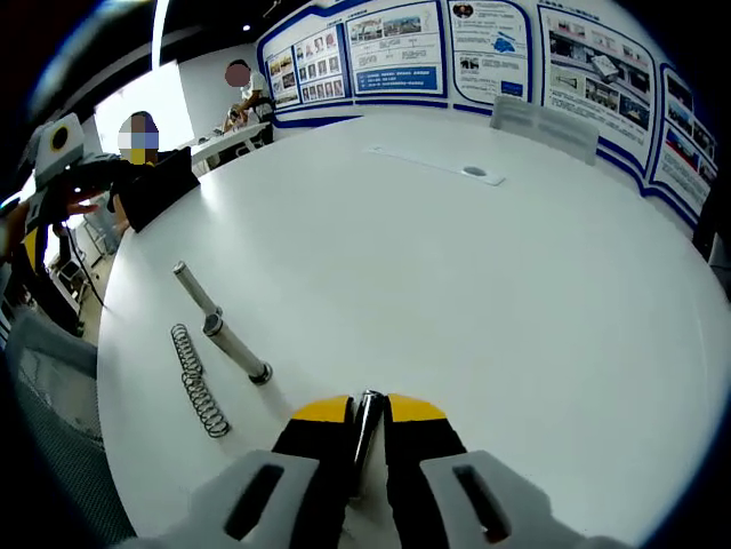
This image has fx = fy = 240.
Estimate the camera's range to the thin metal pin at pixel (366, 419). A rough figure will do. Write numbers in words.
eleven centimetres
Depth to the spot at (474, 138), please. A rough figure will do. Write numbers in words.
fifty-two centimetres
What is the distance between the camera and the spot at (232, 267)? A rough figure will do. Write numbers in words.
twenty-two centimetres
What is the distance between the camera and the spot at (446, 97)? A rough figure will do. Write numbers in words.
one hundred fifty-nine centimetres
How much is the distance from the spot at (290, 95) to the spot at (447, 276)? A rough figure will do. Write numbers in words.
four hundred twenty-four centimetres
